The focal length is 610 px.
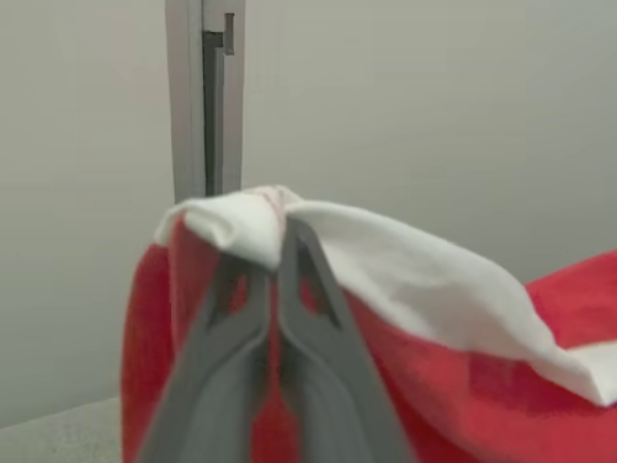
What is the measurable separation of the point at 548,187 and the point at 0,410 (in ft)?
2.08

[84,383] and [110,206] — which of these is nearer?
[110,206]

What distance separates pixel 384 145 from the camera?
603mm

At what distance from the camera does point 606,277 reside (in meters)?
0.18

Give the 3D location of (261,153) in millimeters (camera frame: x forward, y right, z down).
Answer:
(556, -45, -73)

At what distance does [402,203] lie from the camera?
0.64m

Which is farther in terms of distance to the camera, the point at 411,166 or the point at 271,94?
the point at 411,166

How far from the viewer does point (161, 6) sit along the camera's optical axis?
18.05 inches

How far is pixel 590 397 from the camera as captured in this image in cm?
16.2

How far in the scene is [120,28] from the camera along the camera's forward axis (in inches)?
17.81

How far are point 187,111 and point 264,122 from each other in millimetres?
72

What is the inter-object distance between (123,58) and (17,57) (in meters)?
0.08

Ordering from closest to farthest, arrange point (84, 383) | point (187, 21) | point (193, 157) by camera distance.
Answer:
point (187, 21) → point (193, 157) → point (84, 383)

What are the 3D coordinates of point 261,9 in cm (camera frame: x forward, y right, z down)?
(49.3, -4.0, -18.8)

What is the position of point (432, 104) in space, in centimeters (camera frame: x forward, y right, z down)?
(60.1, 12.4, -12.9)

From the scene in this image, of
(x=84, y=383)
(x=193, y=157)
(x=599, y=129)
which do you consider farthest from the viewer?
(x=599, y=129)

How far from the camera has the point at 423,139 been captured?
0.62m

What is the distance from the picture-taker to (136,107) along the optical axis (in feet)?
1.59

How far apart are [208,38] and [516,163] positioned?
0.38m

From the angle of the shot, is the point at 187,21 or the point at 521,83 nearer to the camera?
the point at 187,21

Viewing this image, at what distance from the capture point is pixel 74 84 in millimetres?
456

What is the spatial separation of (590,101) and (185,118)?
461mm

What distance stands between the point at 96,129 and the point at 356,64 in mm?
240
